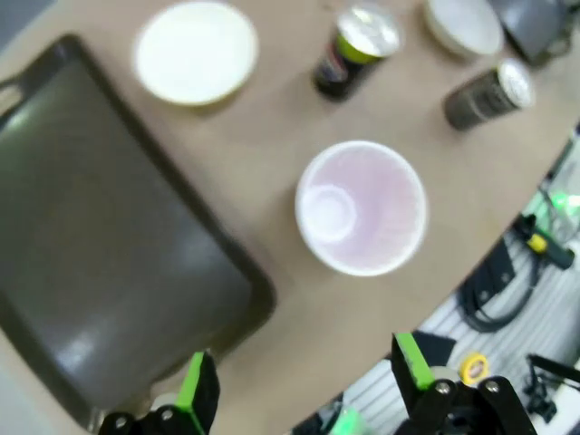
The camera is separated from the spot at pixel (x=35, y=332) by 279 mm.
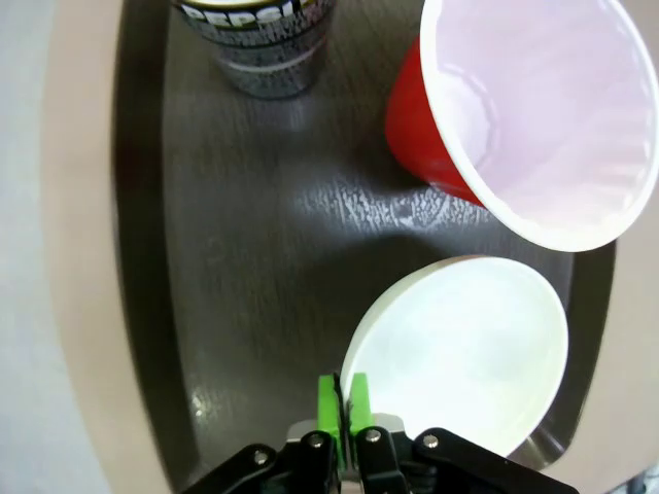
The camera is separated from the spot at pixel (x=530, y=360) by 145 mm.
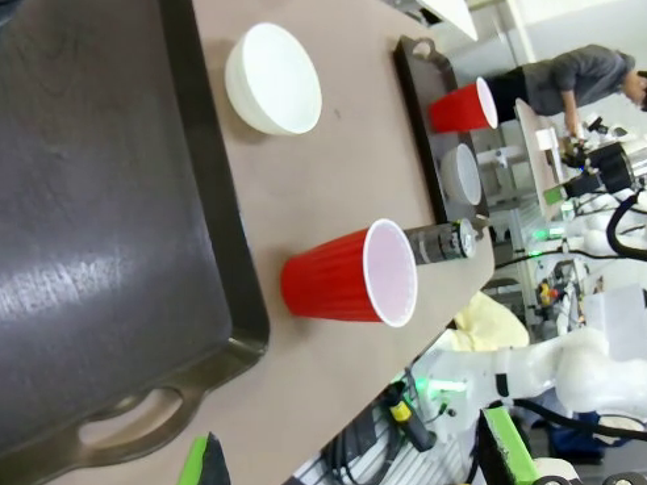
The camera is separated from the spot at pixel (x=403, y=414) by 833 mm.
